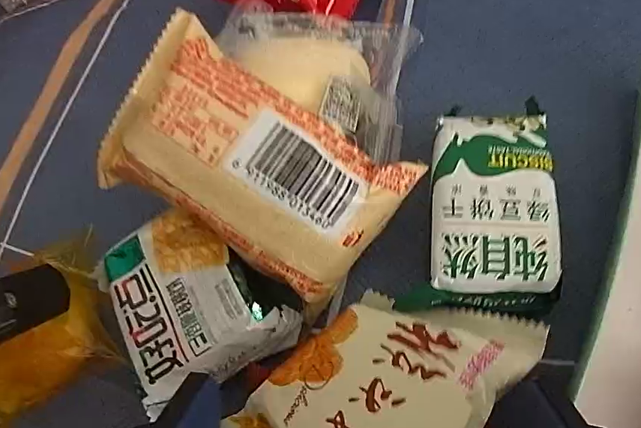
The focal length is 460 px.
Q: I need the actual distance from the orange cake packet at (198, 131) to the barcode at (285, 162), not the on-screen one.
(A) 6mm
(B) 28mm
(C) 58mm
(D) 13mm
A: B
Q: What would a ruler say the barcode at (285, 162) is, lengthwise? Answer in millimeters. No need to be exact.
A: 32mm
Q: Would you mind estimating how wide the barcode at (285, 162) is? Answer in millimeters. No need to be exact.
A: 18mm
Q: Can you tell how far the orange cake packet at (198, 131) is from the camera?
(A) 293mm
(B) 125mm
(C) 191mm
A: B
Q: What's the z-distance of the barcode at (285, 162) from the camera?
(A) 128mm
(B) 79mm
A: A
Q: distance from camera to the green packet at (498, 247)?
(A) 1123mm
(B) 134mm
(C) 273mm
(D) 553mm
A: B
